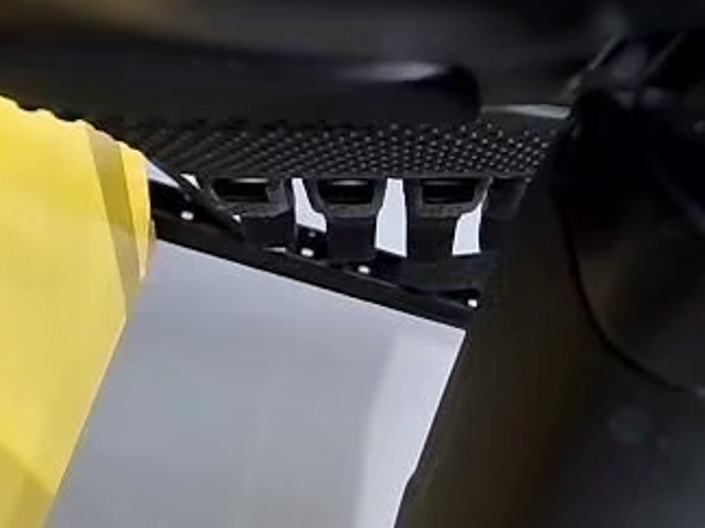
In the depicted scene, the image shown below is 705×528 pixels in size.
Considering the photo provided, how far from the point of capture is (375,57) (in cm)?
5.9

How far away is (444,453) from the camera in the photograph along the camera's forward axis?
0.253 feet

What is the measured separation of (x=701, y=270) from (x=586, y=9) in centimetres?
2.4

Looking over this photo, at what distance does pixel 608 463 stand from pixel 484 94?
0.038 meters

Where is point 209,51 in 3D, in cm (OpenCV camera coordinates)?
(-1.2, -1.9, 6.1)

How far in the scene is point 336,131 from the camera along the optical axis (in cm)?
8.0

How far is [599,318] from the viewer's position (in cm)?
6.0

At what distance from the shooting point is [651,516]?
0.202ft

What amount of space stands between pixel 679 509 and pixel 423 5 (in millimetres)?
52

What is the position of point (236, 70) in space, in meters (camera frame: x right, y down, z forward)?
(-0.010, -0.018, 0.062)

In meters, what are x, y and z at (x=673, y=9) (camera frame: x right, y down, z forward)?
(0.026, -0.020, 0.052)

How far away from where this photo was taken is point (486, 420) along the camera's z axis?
71mm

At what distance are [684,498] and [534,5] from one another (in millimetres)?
47

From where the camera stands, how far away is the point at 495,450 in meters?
0.070

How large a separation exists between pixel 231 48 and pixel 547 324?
0.128 feet

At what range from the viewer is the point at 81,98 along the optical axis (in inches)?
2.63

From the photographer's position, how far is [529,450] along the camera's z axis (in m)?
0.066

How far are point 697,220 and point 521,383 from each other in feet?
0.077
